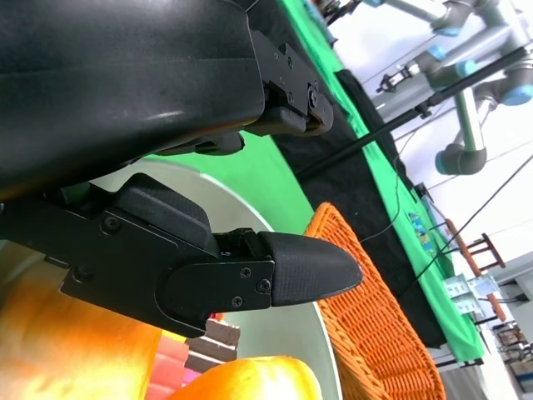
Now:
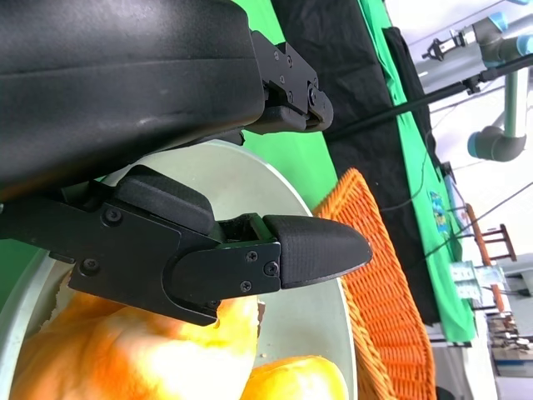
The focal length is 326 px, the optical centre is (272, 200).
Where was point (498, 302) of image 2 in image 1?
[498, 312]
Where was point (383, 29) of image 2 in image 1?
[335, 73]
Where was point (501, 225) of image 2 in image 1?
[483, 234]
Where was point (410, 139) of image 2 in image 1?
[379, 167]
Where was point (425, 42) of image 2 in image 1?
[376, 79]
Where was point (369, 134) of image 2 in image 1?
[339, 168]
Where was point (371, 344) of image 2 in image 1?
[370, 373]
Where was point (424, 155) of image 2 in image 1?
[395, 179]
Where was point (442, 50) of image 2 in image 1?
[393, 83]
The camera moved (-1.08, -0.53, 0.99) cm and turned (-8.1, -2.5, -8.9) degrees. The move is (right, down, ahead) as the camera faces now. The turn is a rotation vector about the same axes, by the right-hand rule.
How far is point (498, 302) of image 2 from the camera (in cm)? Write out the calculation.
Match in image 1: (498, 312)
Lens distortion: small
Corrected for the turn = (498, 312) rotated by (8.1, 2.5, 8.9) degrees = (492, 299)
Shift in x = 492 - 498 = -6 px, too small to triangulate
Depth by eye ≈ 95.6 cm
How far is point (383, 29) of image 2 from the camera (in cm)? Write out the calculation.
Match in image 1: (335, 73)
Lens distortion: small
Corrected for the turn = (335, 73) rotated by (8.1, 2.5, 8.9) degrees = (379, 29)
Shift in x = 379 - 383 = -4 px, too small to triangulate
Depth by eye ≈ 96.4 cm
